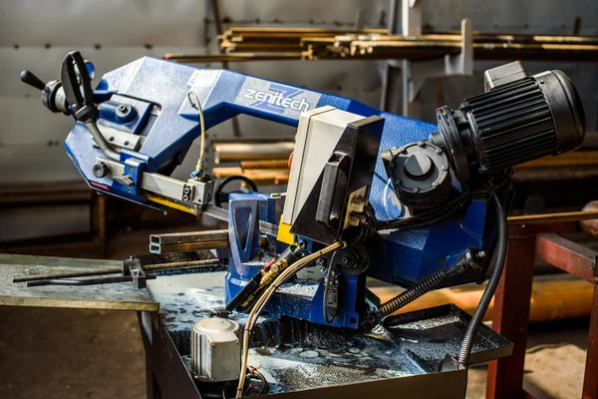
Operator: How far off is the black cable at x=488, y=288 from whoever took this picture? No need to be exact. Reply in plain English.
Robot: It's about 197 centimeters away.
Operator: Distance, the black cable at x=488, y=288 to the round gearbox cover at x=419, y=174? No need to be exact. Reply in plain English.
Robot: The distance is about 26 centimeters.
Operator: What's the range from the camera to the round gearbox cover at x=419, y=174? No need to be exact. Reply in plain English.
Robot: Its depth is about 195 centimeters.
Operator: distance from camera to the electric motor at x=512, y=122? No need to be exact. Reply in plain English.
Robot: Estimated at 189 centimeters.
Operator: Find the distance between the spring at x=412, y=294 and the camera. No need to be exact. Reply in plain English.
Robot: 203 centimeters or so.
